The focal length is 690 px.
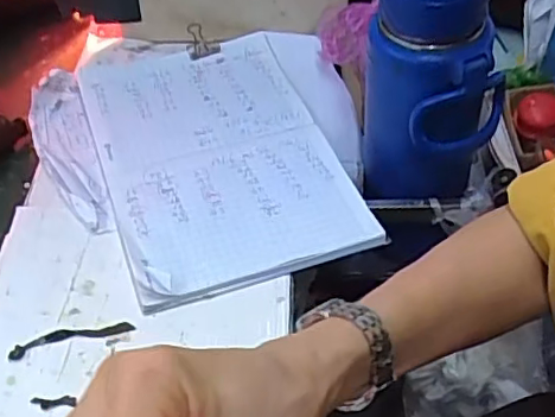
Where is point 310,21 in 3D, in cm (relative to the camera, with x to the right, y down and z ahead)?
(3.7, -21.2, 80.0)

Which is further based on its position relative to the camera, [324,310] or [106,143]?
[106,143]

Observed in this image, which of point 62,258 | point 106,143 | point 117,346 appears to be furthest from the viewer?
point 106,143

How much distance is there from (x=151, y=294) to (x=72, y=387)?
8.9 centimetres

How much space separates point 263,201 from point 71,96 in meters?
0.250

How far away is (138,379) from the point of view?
0.237 m

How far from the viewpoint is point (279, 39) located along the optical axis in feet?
2.533

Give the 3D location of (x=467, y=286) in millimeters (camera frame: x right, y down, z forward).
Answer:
(99, 41, 358)

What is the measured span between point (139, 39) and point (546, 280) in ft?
1.827

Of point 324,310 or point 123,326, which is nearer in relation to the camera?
point 324,310

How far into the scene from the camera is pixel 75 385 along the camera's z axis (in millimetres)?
483

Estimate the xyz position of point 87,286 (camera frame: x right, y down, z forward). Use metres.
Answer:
(-0.151, 0.062, 0.543)

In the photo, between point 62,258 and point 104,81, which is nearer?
point 62,258

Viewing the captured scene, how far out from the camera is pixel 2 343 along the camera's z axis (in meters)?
0.501

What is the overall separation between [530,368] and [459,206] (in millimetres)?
176

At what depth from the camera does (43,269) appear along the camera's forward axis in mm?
556

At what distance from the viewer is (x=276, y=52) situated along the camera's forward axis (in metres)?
0.757

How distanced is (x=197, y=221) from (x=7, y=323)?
169 millimetres

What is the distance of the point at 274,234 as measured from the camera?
0.571 meters

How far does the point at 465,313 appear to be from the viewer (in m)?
0.358

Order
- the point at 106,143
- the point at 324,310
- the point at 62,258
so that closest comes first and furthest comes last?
the point at 324,310
the point at 62,258
the point at 106,143

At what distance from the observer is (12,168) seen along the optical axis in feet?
2.286

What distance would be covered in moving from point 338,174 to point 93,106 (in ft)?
0.855
